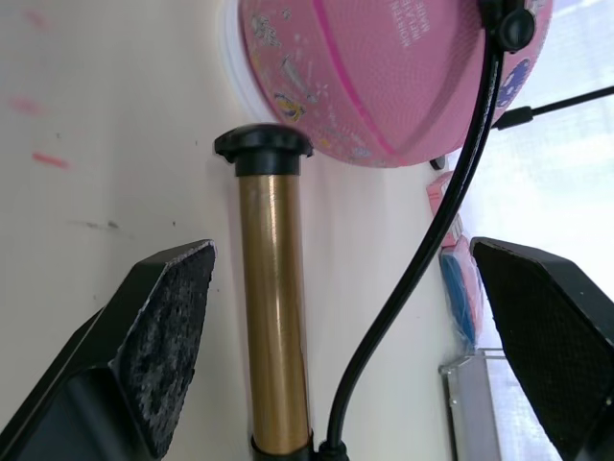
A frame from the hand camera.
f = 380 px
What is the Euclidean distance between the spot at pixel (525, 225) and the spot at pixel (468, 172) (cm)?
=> 63.3
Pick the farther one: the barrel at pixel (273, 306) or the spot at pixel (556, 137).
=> spot at pixel (556, 137)
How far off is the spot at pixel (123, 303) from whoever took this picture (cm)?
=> 6.5
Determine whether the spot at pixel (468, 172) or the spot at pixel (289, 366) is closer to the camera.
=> spot at pixel (468, 172)
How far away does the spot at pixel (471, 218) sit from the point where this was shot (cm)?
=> 73.5
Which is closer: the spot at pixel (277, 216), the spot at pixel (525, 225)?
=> spot at pixel (277, 216)
